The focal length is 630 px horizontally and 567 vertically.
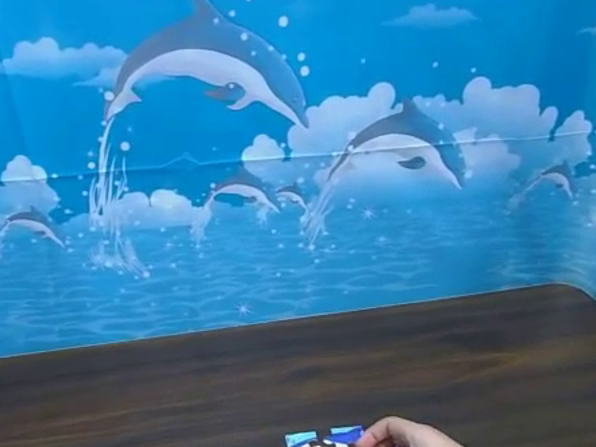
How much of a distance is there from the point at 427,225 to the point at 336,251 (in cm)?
11.1

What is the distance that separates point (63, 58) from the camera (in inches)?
21.97

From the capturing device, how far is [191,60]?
59.4cm

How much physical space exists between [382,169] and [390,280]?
0.166m

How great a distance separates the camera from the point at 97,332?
72.1 centimetres

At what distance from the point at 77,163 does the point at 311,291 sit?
12.78 inches

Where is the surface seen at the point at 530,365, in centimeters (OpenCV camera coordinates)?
(24.7, 17.2, 71.9)

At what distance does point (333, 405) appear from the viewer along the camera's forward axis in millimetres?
640

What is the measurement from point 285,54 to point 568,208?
1.319ft

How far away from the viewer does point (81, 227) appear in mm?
647

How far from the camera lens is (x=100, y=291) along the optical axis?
0.696 meters

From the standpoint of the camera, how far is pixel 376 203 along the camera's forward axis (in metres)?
0.726

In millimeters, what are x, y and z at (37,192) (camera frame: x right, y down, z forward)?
(-265, -36, 616)

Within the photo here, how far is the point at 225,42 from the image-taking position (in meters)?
0.595

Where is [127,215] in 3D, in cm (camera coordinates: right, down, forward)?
(-18.2, -1.0, 65.7)

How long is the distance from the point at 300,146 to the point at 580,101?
30.5 centimetres

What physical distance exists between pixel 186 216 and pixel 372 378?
0.906 feet

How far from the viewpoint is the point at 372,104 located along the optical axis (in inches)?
26.17
